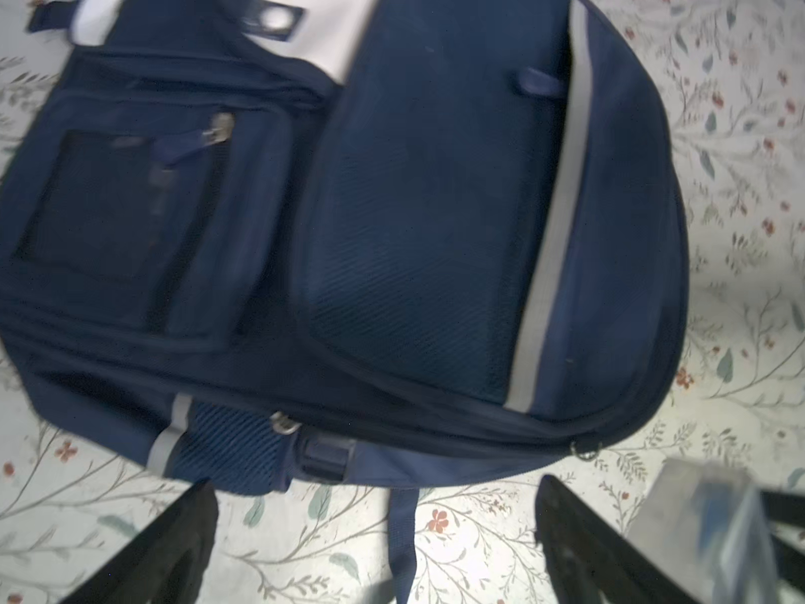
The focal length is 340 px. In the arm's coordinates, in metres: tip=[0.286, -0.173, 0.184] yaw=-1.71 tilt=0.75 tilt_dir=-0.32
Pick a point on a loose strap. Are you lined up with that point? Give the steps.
Loose strap: pixel (402, 544)
Going straight down, the gripper lands at: (340, 449)
Error right in the picture ~ 0.052 m
Error up in the picture ~ -0.067 m
Picture right, in the arm's axes = (cos(yaw), sin(yaw)) = (cos(-1.71), sin(-1.71)) = (-0.139, -0.990)
Picture up, in the arm's axes = (-sin(yaw), cos(yaw)) = (0.990, -0.139)
Move = error right * picture right + error up * picture up = 0.052 * (-0.139, -0.990) + (-0.067) * (0.990, -0.139) = (-0.074, -0.042) m
Goal = tip + move = (0.286, -0.173) + (-0.074, -0.042) = (0.212, -0.215) m
Distance to move = sqrt((-0.074)**2 + (-0.042)**2) = 0.085 m
Lined up (within 0.02 m)? 0.085 >= 0.02, so no
